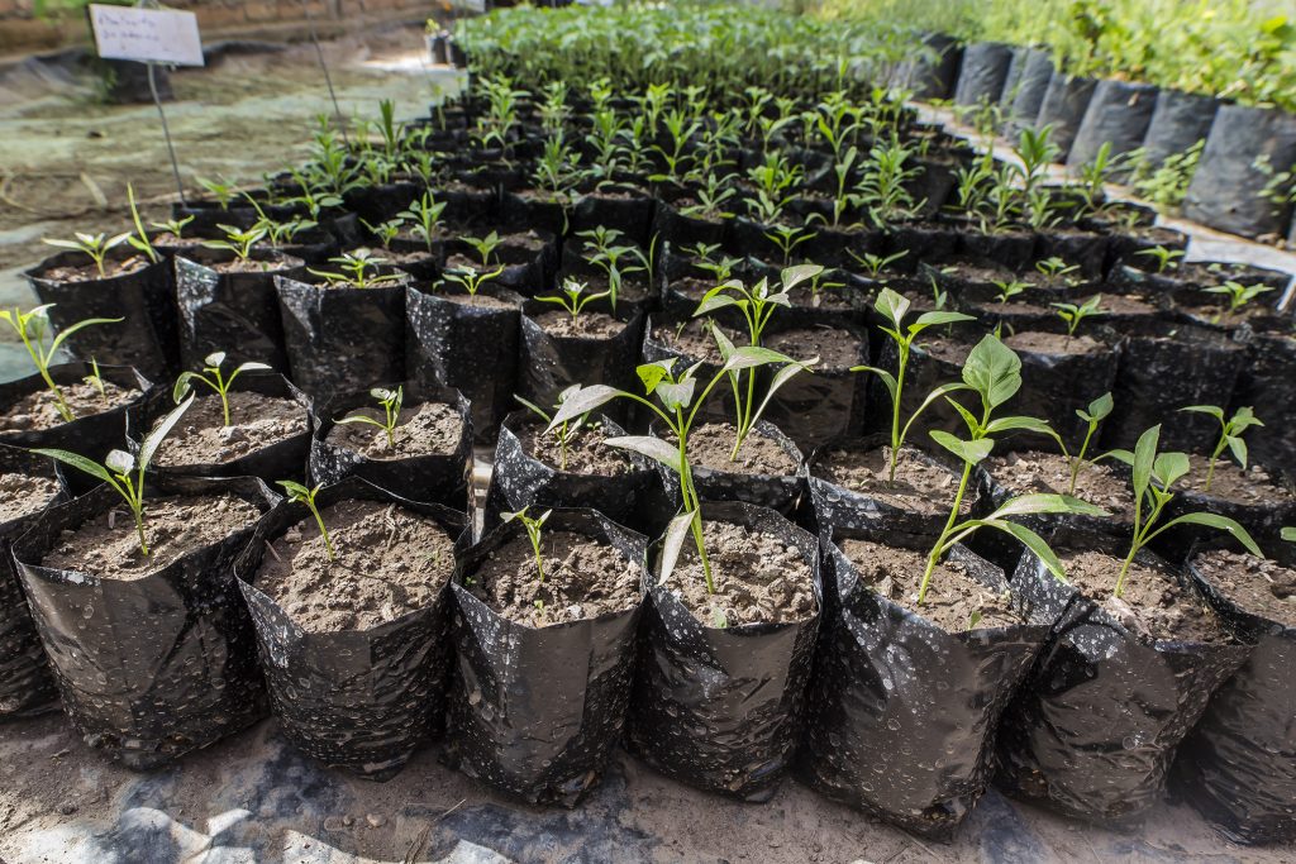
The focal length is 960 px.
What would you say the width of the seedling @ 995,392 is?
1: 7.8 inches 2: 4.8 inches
2: 4.8 inches
